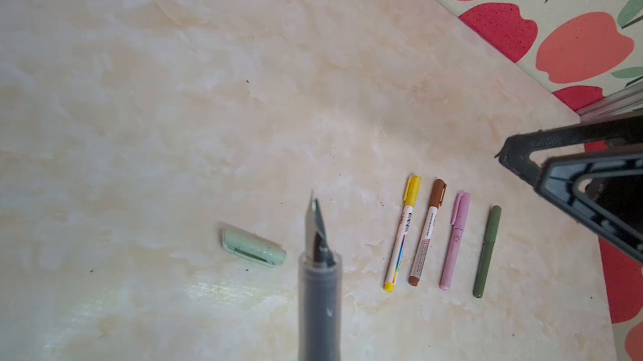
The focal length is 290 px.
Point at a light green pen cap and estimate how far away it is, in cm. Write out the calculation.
Pixel: (245, 245)
Edges: (221, 236), (284, 260)
Apparent size = sqrt((284 - 221)^2 + (260 - 236)^2) = 67 px
Real size ≈ 5.7 cm
Distance from the camera = focal length * real size / apparent size = 290 * 5.7 / 67 = 24.7 cm
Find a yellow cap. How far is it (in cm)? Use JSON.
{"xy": [414, 183], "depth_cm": 36.3}
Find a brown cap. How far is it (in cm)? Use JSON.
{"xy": [437, 195], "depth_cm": 38.0}
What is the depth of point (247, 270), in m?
0.253
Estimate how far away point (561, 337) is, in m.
0.475
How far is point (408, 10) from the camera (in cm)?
44.4
